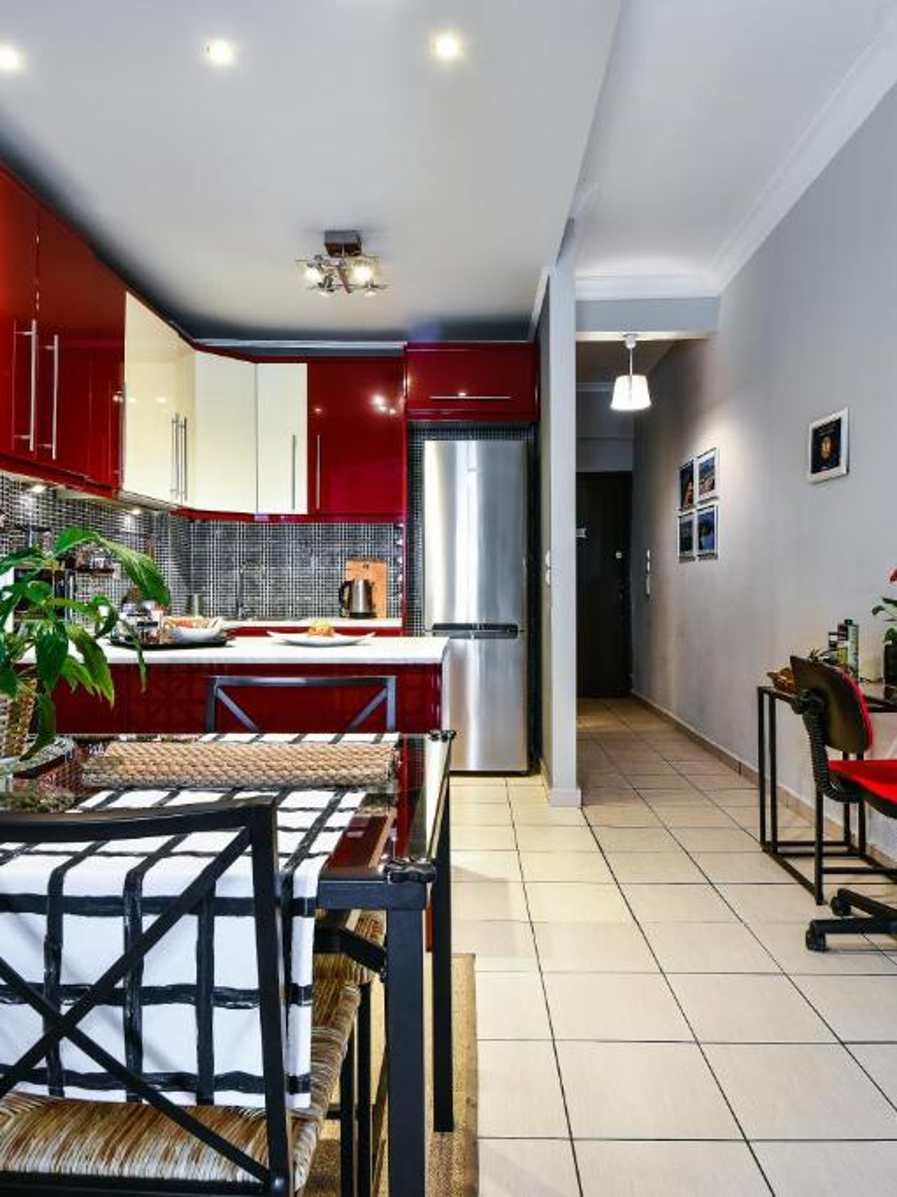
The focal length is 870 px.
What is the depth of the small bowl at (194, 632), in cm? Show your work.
Endpoints: (168, 632), (227, 632)
Physical size ≈ 21.5 cm
Size in pixels = 227 − 168 = 59 px
Depth = focal length × physical size / size in pixels = 870 × 21.5 / 59 = 317.0 cm
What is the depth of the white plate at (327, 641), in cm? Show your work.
Endpoints: (270, 639), (371, 639)
Physical size ≈ 35.7 cm
Size in pixels = 371 − 270 = 101 px
Depth = focal length × physical size / size in pixels = 870 × 35.7 / 101 = 307.5 cm
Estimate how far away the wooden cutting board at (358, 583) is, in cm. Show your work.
Endpoints: (374, 559), (374, 619)
Physical size ≈ 35.9 cm
Size in pixels = 619 − 559 = 60 px
Depth = focal length × physical size / size in pixels = 870 × 35.9 / 60 = 520.5 cm
